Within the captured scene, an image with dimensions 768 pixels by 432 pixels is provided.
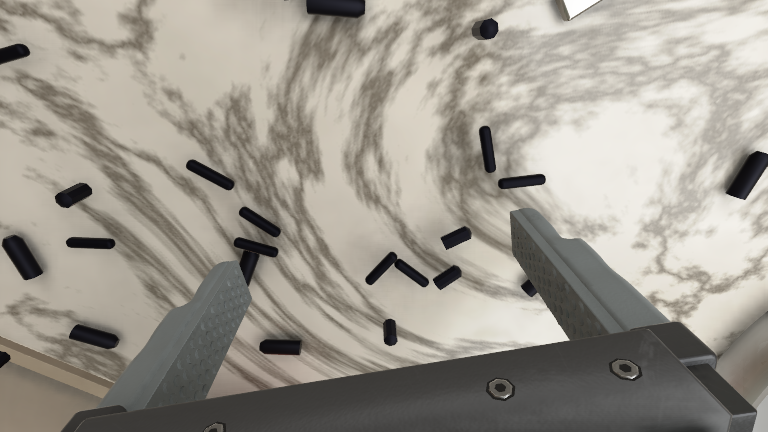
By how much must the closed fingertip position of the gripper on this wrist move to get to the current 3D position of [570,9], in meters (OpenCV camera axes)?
(0.109, -0.133, 0.061)

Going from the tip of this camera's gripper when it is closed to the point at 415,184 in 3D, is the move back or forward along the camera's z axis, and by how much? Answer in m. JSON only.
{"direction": "forward", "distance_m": 0.109}

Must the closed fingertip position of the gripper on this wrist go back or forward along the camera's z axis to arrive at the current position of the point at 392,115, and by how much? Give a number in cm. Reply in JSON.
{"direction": "forward", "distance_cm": 9.0}

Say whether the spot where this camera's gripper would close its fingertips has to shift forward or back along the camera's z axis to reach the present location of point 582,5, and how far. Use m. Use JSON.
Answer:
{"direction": "forward", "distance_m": 0.060}

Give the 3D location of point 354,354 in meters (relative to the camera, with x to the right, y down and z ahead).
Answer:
(-0.025, 0.116, 0.332)

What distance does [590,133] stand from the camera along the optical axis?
0.262 m

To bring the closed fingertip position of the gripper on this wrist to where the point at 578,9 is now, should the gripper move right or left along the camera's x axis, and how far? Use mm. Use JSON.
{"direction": "right", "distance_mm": 113}

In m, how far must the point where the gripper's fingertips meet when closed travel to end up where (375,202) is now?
0.117

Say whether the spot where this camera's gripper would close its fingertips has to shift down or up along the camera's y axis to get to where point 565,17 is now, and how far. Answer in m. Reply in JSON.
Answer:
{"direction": "up", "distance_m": 0.131}

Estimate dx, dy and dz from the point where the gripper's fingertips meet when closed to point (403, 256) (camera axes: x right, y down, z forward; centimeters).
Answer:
(1.8, 1.3, 13.1)

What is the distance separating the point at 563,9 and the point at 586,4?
12mm

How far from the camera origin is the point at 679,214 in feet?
0.941

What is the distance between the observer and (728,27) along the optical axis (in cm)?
23.8

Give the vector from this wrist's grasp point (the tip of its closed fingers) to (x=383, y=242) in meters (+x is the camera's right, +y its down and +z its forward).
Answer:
(0.003, 0.003, 0.126)

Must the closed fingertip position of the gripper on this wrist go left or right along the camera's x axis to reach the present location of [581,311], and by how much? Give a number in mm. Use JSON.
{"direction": "right", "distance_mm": 55}

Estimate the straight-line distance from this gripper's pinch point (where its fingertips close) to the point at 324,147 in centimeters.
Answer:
12.1

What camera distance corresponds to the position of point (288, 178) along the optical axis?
26.9 cm

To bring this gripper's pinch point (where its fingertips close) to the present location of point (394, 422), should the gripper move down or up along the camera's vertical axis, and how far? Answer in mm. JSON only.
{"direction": "down", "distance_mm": 17}
